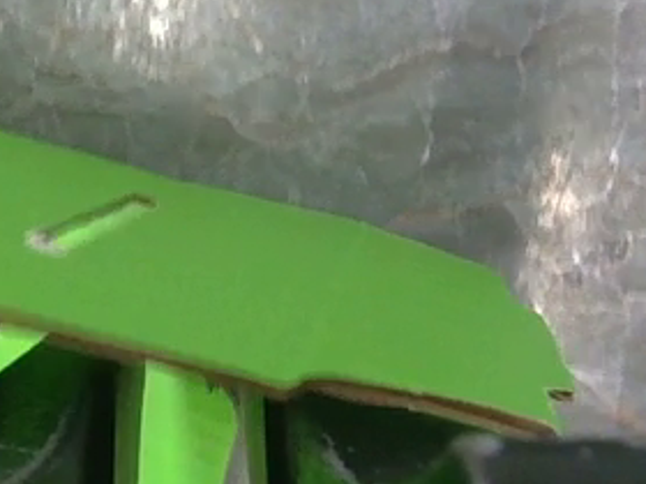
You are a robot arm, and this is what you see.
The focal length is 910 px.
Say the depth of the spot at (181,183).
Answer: around 5.8 inches
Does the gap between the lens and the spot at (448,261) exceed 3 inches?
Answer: yes
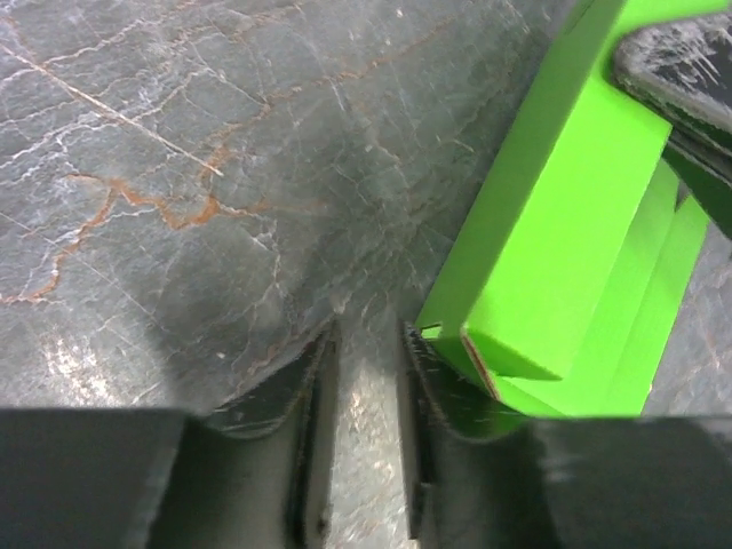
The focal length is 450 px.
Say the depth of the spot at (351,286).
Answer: around 6.2 inches
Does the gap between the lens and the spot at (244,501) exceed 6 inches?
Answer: no
